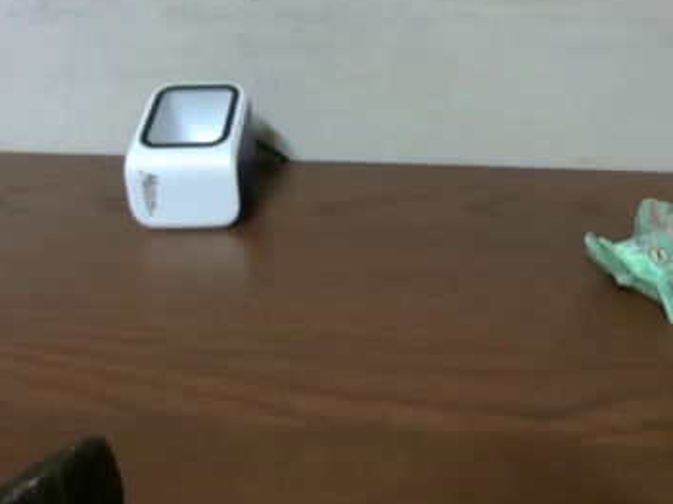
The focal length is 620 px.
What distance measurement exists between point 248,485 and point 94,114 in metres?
0.48

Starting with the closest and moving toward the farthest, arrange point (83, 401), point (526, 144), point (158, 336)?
point (83, 401)
point (158, 336)
point (526, 144)

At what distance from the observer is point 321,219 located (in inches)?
20.84

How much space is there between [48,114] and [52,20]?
0.10 meters

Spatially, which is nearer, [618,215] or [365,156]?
[618,215]

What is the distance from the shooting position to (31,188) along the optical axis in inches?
24.38

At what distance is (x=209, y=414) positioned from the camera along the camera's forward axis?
34.6 centimetres

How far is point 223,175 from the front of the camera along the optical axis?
1.632 ft

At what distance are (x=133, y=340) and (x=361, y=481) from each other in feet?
0.60

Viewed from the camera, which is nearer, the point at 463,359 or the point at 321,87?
the point at 463,359

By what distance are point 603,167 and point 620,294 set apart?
21.6 cm

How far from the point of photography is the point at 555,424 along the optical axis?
31.5cm

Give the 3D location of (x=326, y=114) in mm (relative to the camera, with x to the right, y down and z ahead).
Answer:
(-7, -134, 613)

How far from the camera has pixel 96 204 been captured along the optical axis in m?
0.58

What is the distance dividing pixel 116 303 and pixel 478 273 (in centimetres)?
25.1

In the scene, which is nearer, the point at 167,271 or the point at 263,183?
the point at 167,271

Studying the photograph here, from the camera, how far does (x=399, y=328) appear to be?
395 millimetres

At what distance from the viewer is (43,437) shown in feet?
1.12

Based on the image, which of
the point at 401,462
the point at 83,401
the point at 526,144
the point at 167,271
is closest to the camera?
the point at 401,462

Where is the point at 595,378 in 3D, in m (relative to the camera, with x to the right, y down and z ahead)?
(0.149, 0.073, 0.341)

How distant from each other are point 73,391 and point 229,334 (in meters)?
0.09

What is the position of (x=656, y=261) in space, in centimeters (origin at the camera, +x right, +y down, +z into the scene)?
(21.4, 0.6, 39.0)

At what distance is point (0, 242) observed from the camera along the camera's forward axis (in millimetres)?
532
